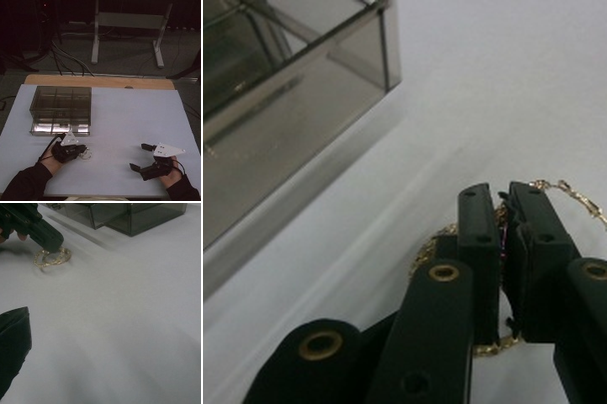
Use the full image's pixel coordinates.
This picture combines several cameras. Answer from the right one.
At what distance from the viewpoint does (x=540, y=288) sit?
0.074m

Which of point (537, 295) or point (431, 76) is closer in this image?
point (537, 295)

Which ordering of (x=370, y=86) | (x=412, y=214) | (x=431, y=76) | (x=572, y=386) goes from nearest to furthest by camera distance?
(x=572, y=386)
(x=370, y=86)
(x=412, y=214)
(x=431, y=76)

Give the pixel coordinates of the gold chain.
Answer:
[590, 216]

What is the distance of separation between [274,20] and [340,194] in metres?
0.064

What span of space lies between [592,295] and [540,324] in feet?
0.063

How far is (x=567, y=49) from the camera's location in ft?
0.562

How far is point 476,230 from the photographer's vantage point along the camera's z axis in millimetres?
81

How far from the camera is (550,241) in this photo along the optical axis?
0.073 metres

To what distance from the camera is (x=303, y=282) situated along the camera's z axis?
4.85 inches

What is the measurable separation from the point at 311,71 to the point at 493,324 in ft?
0.226

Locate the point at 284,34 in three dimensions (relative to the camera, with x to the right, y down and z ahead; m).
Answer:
(-0.046, -0.065, 0.150)

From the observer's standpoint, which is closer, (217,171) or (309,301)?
(217,171)

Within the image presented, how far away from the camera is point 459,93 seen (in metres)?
0.161

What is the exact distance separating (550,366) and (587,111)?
0.107 metres

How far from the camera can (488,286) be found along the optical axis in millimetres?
76

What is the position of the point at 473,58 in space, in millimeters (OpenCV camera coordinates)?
(33, -69, 172)

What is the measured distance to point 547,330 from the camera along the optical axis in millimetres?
77
